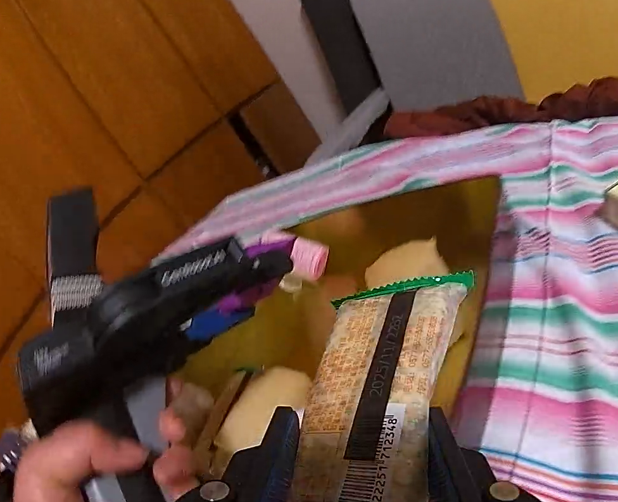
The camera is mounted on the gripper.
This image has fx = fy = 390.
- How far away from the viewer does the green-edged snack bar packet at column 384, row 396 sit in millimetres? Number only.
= 109
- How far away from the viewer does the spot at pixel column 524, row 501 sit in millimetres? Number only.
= 57
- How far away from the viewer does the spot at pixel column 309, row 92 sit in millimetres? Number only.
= 1491
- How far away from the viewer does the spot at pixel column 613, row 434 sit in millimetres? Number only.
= 128
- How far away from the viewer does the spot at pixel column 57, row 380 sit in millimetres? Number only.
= 119
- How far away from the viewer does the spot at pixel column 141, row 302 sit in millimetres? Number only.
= 144
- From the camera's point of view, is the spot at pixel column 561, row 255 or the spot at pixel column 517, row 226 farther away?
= spot at pixel column 517, row 226
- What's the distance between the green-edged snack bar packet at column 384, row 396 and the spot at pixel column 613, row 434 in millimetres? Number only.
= 130
